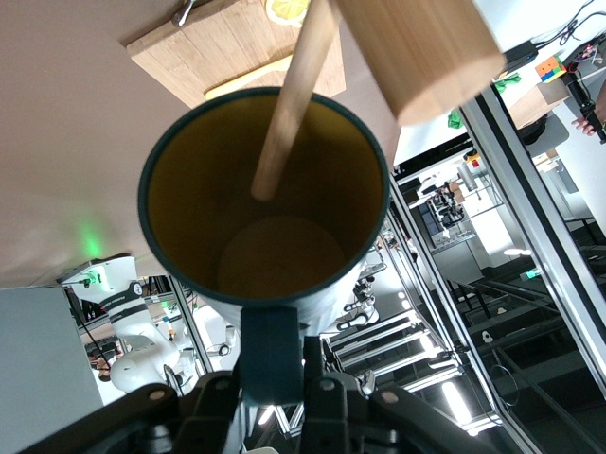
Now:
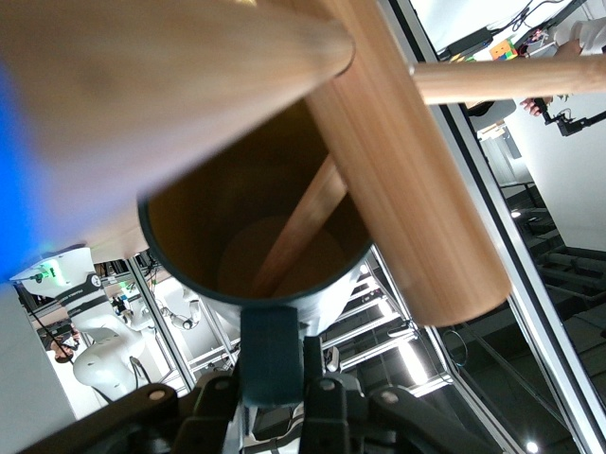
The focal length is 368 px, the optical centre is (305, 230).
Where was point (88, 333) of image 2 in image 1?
[127, 340]
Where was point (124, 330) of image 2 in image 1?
[160, 340]
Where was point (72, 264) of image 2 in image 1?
[117, 272]
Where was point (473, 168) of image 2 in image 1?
[514, 162]
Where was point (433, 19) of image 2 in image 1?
hidden
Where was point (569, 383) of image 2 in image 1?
out of view
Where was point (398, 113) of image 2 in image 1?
out of view
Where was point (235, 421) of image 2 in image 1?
on the gripper
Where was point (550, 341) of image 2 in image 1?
out of view
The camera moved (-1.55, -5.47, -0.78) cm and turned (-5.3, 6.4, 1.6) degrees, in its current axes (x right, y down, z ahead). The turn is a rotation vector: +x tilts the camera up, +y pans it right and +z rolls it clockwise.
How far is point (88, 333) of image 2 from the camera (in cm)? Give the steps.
Same point in image 1: (127, 340)
Lens distortion: small
Corrected for the turn = (127, 340) rotated by (5.3, -6.4, -1.6) degrees = (81, 315)
Shift in y = 315 - 333 = -18 px
Pixels from centre = 315 - 230 = 85 px
Depth = (focal length * move down - pixels from centre * move ahead) / shift = (368 * (-5.47) - 85 * (-0.78)) / (-18) = (-2012.96 - (-66.3)) / (-18) = -1946.66 / (-18) = 108.1 cm
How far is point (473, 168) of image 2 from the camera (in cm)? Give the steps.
Same point in image 1: (514, 162)
Lens distortion: small
Corrected for the turn = (514, 162) rotated by (5.3, -6.4, -1.6) degrees = (464, 126)
Shift in y = 126 - 168 = -42 px
Pixels from centre = 126 - 230 = -104 px
Depth = (focal length * move down - pixels from centre * move ahead) / shift = (368 * (-5.47) - (-104) * (-0.78)) / (-42) = (-2012.96 - 81.12) / (-42) = -2094.08 / (-42) = 49.9 cm
